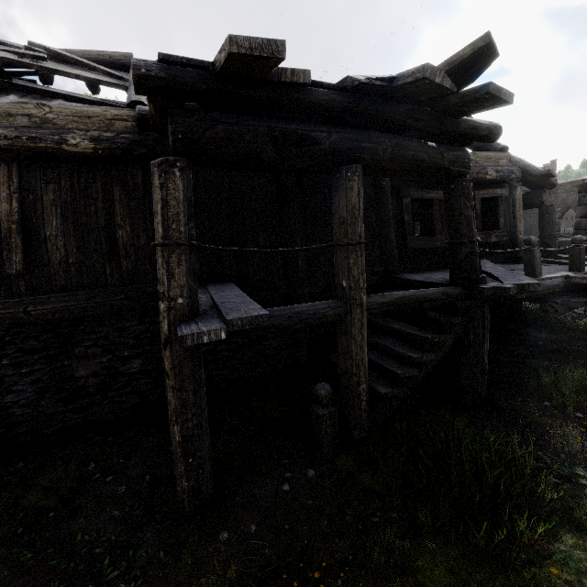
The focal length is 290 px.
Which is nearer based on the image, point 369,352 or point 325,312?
point 325,312

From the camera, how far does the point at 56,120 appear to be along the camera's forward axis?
14.7 ft

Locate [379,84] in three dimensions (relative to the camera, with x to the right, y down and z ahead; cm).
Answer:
(99, -240, 338)

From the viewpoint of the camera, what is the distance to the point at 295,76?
3098 millimetres

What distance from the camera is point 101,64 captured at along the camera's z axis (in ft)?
26.2

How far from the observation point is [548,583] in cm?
246

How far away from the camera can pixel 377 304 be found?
4.24 meters

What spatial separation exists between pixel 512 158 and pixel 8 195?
37.7ft

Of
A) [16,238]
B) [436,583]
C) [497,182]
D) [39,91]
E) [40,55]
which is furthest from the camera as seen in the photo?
[497,182]

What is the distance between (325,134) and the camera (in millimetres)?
3668

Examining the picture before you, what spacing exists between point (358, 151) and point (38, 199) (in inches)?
190

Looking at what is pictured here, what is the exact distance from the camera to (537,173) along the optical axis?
29.2 feet

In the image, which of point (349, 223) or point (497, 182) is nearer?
point (349, 223)

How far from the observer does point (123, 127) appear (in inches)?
188

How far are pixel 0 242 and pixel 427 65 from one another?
609 cm

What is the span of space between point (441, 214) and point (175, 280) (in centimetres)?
709

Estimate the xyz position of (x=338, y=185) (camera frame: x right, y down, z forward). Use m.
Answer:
(0.61, -1.46, 3.96)

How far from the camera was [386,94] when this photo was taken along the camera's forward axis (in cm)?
369

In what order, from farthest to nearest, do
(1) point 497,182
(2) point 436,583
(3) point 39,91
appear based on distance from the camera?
1. (1) point 497,182
2. (3) point 39,91
3. (2) point 436,583

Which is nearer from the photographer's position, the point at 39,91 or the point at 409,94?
the point at 409,94

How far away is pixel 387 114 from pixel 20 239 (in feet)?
18.2

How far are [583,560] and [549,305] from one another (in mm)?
4489

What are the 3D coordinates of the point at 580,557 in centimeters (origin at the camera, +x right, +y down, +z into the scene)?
(258, 237, 264)
